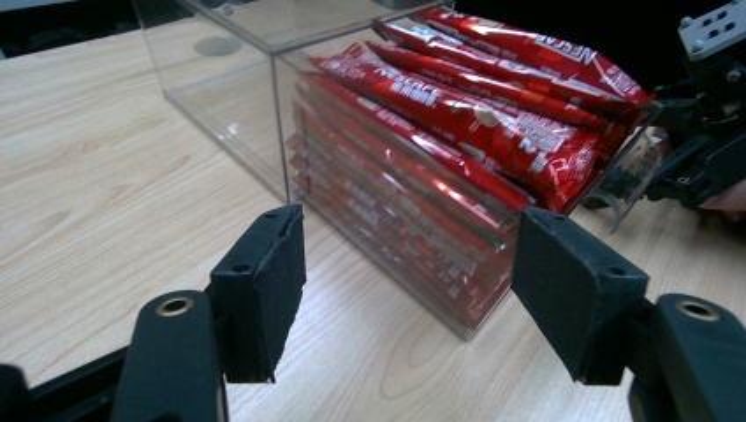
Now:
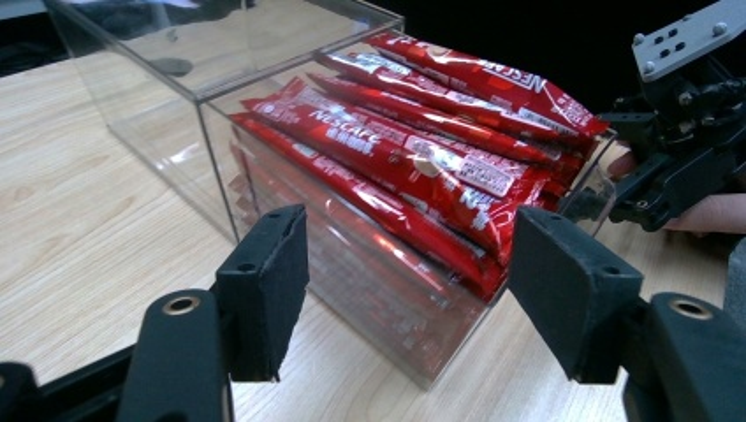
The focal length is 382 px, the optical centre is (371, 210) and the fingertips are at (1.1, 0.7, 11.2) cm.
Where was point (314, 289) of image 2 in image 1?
[359, 245]
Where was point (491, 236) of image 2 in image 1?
[549, 177]
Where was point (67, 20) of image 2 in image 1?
out of view
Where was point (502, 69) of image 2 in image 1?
[553, 41]
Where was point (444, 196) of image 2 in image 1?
[503, 144]
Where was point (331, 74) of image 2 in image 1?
[387, 43]
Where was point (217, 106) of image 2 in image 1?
[288, 60]
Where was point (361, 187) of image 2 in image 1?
[422, 136]
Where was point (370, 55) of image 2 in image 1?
[423, 28]
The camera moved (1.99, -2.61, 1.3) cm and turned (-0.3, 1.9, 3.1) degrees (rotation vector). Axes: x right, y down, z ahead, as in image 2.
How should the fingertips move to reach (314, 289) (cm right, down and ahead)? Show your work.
In image 1: (359, 245)
Lens distortion: small
With the camera's turn undone = (359, 245) rotated by (0.3, -1.9, -3.1) degrees = (348, 244)
Disparity in y = 244 - 289 = -45 px
Pixels from centre = 244 - 210 = 34 px
Depth = (focal length * move down - pixels from centre * move ahead) / disparity = (382 * (-2.61) - 34 * 1.3) / (-45) = (-997.02 - 44.2) / (-45) = -1041.22 / (-45) = 23.1 cm
Right of the camera = (x - centre x) * depth / focal length = (314 - 371) * 23.1 / 382 = -3.4 cm
Down from the camera = (y - centre y) * depth / focal length = (289 - 210) * 23.1 / 382 = 4.8 cm
From the fingertips = (right, down, depth) - fingertips = (-3.4, 4.8, 23.1) - (1.1, 0.7, 11.2) = (-4.5, 4.1, 11.9) cm
If I closed now, would that point be between the fingertips? no
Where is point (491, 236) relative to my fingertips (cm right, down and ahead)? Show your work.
In image 1: (549, 177)
Lens distortion: small
With the camera's turn undone = (549, 177) rotated by (0.3, -1.9, -3.1) degrees = (532, 166)
Disparity in y = 166 - 236 = -70 px
Pixels from centre = 166 - 210 = -44 px
Depth = (focal length * move down - pixels from centre * move ahead) / disparity = (382 * (-2.61) - (-44) * 1.3) / (-70) = (-997.02 - (-57.2)) / (-70) = -939.82 / (-70) = 13.4 cm
Right of the camera = (x - centre x) * depth / focal length = (491 - 371) * 13.4 / 382 = 4.2 cm
Down from the camera = (y - centre y) * depth / focal length = (236 - 210) * 13.4 / 382 = 0.9 cm
From the fingertips = (right, down, depth) - fingertips = (4.2, 0.9, 13.4) - (1.1, 0.7, 11.2) = (3.1, 0.2, 2.2) cm
If I closed now, would that point be between the fingertips? no
